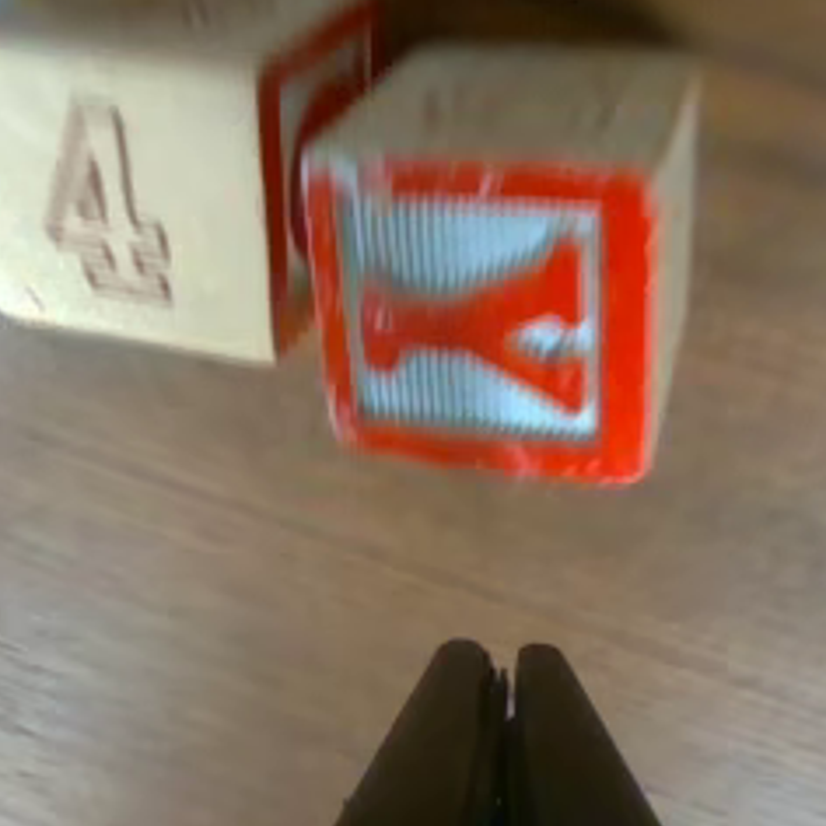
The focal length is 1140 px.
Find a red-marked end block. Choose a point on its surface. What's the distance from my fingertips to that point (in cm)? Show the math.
Where the fingertips would meet: at (491, 700), depth ≈ 9.5 cm
Red-marked end block: at (498, 176), depth ≈ 8.8 cm
Forward = object depth - fingertip depth = 8.8 - 9.5 = -0.7 cm
Right of the fingertips ≈ 0.1 cm
Down from the fingertips ≈ -4.3 cm
Total distance = sqrt(forward^2 + right^2 + down^2) = sqrt((-0.7)^2 + 0.1^2 + (-4.3)^2) = 4.4 cm
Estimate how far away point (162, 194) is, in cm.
10.0
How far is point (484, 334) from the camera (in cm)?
9.5
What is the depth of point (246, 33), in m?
0.10
